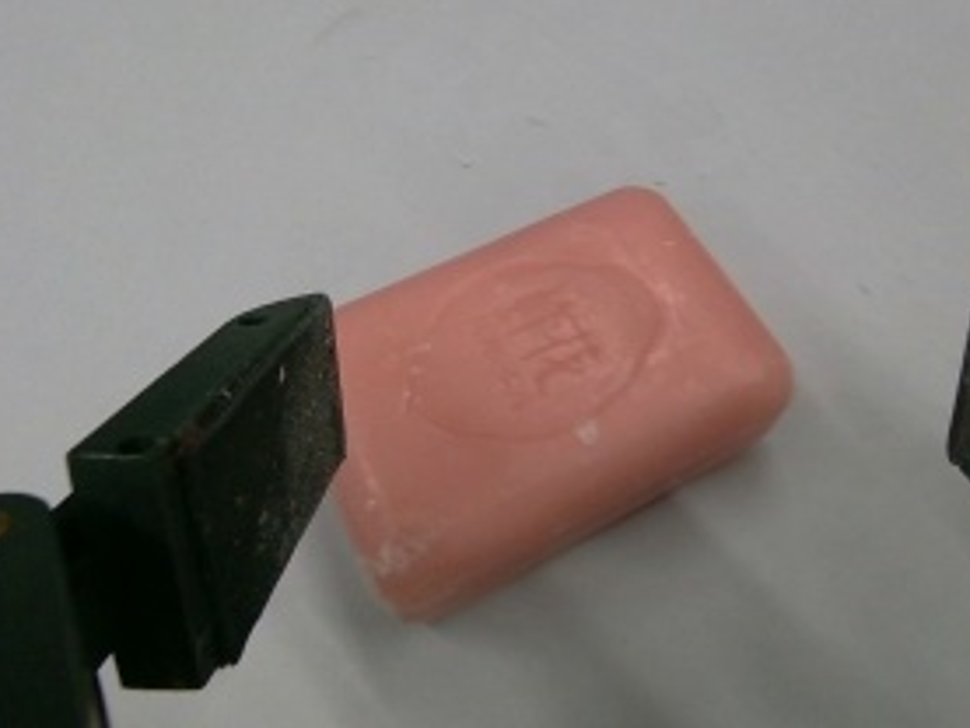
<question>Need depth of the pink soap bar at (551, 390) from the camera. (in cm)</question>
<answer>12.5 cm</answer>
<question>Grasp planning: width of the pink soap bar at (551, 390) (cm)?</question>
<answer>7.5 cm</answer>
